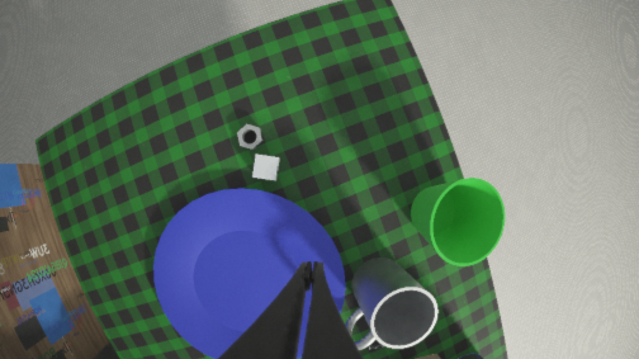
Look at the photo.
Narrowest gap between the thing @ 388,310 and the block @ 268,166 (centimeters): 14
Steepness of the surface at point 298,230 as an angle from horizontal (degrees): 10
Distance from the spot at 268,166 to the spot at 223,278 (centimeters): 15
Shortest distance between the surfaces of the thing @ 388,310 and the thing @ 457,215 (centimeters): 3
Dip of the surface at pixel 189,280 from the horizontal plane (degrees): 16
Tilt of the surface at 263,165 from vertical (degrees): 90
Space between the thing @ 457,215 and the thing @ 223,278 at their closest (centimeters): 9
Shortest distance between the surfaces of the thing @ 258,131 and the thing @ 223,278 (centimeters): 4
